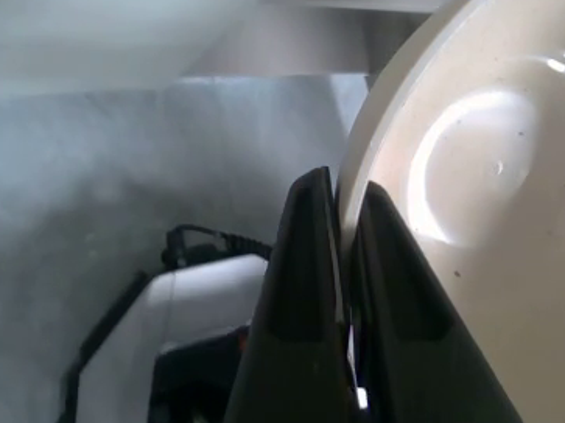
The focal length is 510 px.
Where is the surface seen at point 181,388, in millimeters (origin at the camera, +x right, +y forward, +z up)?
(-134, 669, -233)

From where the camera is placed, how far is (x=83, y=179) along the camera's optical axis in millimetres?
813

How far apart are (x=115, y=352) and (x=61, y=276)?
0.800ft

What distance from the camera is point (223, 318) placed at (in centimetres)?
68.0

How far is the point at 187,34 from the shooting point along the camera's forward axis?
1.561 feet

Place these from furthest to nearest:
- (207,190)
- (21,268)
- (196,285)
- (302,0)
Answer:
(207,190) > (21,268) > (196,285) > (302,0)

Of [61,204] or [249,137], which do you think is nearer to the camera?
[61,204]

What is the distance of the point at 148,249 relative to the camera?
2.824ft

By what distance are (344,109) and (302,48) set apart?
21.0cm

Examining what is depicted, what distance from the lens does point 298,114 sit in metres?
0.99

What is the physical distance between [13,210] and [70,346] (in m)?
0.23

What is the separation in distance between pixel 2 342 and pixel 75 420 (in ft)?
0.79

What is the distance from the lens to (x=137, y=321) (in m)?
0.62

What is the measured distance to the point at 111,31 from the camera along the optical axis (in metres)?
0.43

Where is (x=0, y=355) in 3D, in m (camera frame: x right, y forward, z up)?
(-0.421, 0.762, -0.215)

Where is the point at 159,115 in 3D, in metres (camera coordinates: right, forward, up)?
(-0.210, 0.869, 0.164)

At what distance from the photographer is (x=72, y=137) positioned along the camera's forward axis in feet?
2.64

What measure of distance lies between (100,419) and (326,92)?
2.321 ft

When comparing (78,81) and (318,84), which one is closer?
(78,81)

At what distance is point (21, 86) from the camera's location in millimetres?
556

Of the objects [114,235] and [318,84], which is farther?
[318,84]

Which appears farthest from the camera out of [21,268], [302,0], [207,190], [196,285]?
[207,190]

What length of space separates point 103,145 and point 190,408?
0.43 metres
